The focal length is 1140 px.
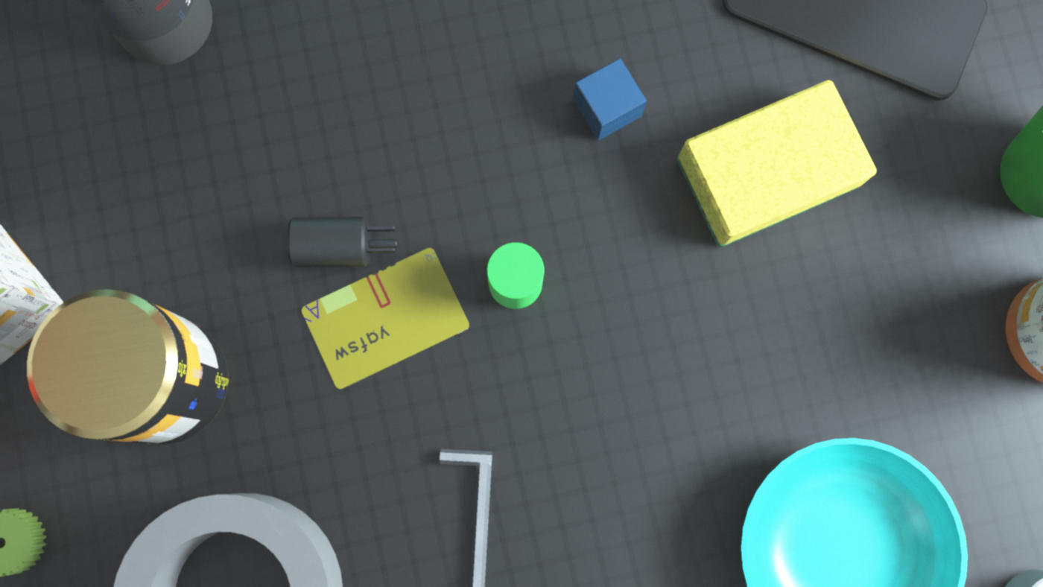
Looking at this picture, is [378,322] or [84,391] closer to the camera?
[84,391]

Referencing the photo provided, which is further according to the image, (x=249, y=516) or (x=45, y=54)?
(x=45, y=54)

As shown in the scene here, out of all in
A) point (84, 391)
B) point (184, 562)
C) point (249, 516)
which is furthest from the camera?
point (184, 562)

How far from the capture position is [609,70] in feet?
2.191

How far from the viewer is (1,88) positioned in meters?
0.696

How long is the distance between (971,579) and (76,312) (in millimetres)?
509

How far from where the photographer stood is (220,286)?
67.7cm

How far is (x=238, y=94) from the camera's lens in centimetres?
69.6

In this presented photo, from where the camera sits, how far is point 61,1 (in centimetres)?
70.5

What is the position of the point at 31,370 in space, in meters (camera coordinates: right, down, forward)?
(-0.240, 0.038, 0.559)

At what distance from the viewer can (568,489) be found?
0.660m

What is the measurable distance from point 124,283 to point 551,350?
0.256 m

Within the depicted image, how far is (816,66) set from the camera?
70.1 cm

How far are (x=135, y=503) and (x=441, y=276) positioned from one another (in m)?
0.219

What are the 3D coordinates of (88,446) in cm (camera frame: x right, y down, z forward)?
(-25.1, 8.9, 66.2)

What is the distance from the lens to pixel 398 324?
2.210 ft

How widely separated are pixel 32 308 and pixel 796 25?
47.6cm
